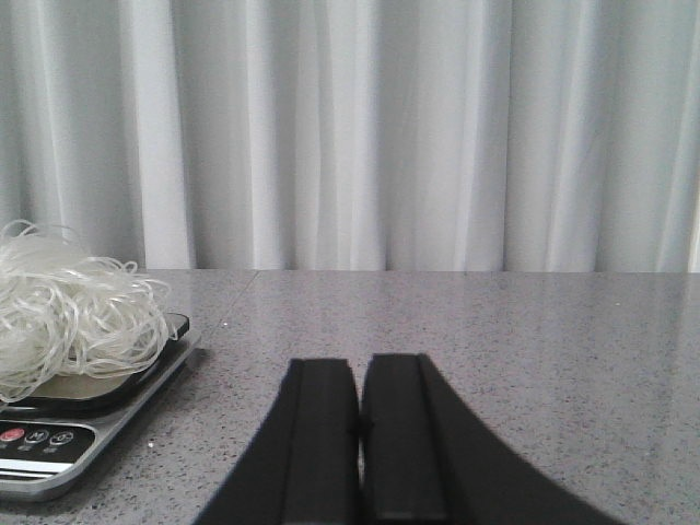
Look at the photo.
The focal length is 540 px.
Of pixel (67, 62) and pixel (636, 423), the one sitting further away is pixel (67, 62).
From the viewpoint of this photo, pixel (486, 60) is 660mm away.
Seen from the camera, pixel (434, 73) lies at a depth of 692mm.
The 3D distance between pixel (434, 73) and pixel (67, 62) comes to 474mm.
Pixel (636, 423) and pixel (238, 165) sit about 565mm from each other.
